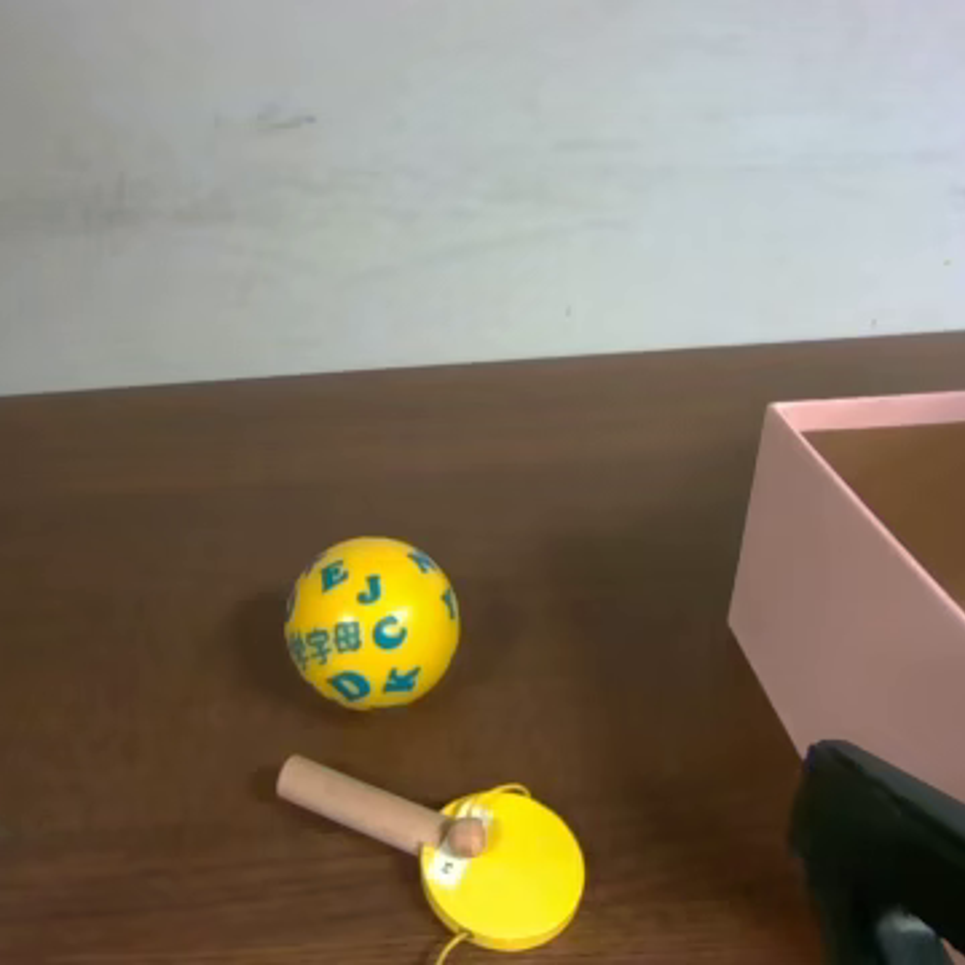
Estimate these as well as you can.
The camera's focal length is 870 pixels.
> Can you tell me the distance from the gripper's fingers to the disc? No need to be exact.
19 cm.
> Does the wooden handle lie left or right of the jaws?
Left.
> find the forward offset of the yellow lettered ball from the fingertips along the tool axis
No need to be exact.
20 cm.
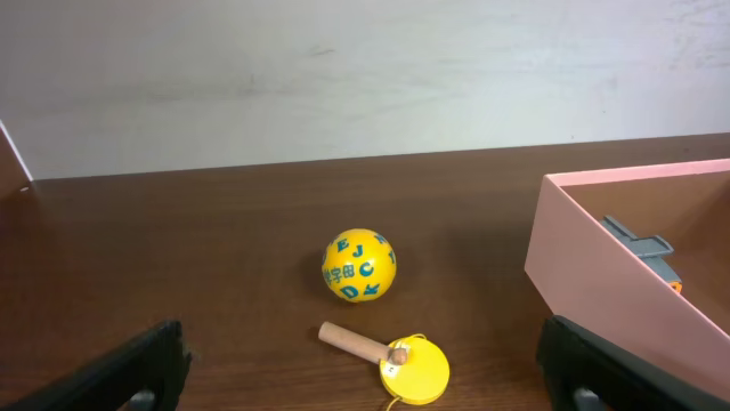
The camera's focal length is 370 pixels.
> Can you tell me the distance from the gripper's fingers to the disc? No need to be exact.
19 cm.
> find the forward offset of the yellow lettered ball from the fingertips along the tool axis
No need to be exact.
20 cm.
